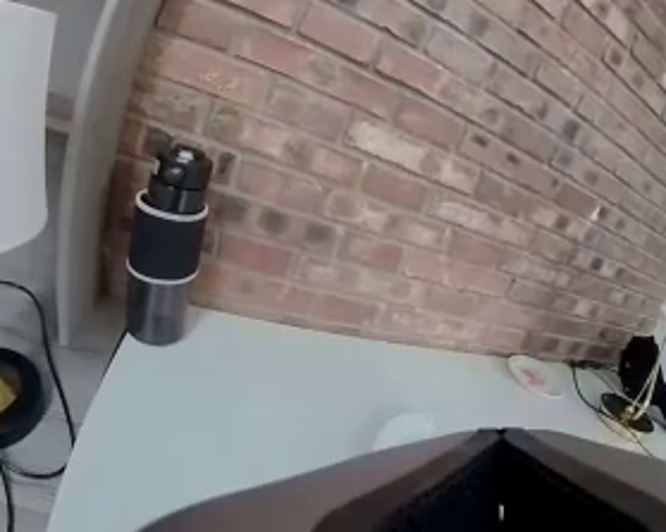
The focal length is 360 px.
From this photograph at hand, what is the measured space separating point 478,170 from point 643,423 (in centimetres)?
68.2

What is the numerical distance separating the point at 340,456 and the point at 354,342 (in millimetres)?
261

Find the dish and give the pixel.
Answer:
(411, 432)

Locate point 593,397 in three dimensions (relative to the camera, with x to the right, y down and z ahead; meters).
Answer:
(0.587, 0.332, 0.673)

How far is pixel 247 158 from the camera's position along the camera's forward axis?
54.9 centimetres

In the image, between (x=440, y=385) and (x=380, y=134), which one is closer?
(x=380, y=134)

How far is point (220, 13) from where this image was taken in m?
0.463

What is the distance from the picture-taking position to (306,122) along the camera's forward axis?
1.746ft

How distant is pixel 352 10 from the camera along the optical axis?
1.529 feet

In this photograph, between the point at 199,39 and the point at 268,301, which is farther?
the point at 268,301

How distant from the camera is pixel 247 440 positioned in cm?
43.1

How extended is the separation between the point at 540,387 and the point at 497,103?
0.596 meters

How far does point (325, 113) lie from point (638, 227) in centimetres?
76.6

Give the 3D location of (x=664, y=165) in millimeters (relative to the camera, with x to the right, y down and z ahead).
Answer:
(758, -254, 587)

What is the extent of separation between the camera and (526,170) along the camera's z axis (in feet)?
1.899

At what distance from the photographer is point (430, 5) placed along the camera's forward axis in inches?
18.18

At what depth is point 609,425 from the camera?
57.4cm
